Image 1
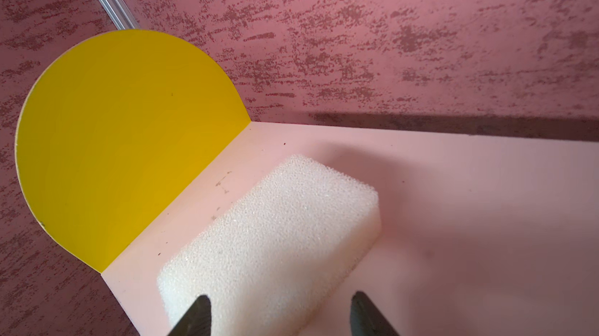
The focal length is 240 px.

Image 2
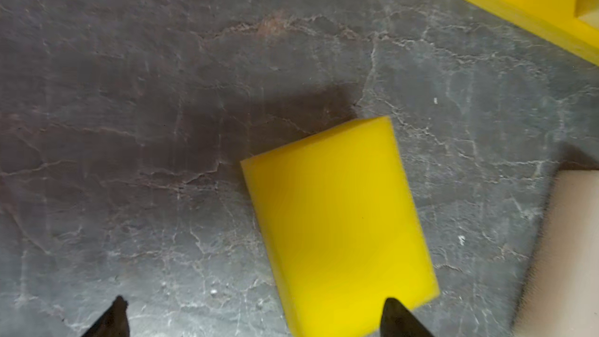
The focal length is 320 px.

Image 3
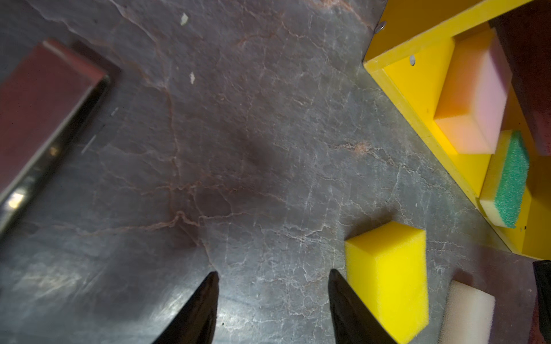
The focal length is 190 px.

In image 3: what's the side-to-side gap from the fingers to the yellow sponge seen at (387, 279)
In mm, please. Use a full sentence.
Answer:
In the left-right direction, the yellow sponge seen at (387, 279) is displaced from the claw by 89 millimetres right.
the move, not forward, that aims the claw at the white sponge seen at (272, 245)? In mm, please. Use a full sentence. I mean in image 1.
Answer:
Lining up the fingers on the white sponge seen at (272, 245) means moving them 1 millimetre left and 1 millimetre up.
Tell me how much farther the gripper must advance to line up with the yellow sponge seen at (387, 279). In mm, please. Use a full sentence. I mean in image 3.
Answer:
Along the gripper's pointing direction, the yellow sponge seen at (387, 279) lies ahead of the fingertips by 35 millimetres.
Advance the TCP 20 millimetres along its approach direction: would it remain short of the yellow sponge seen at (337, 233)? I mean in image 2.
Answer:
yep
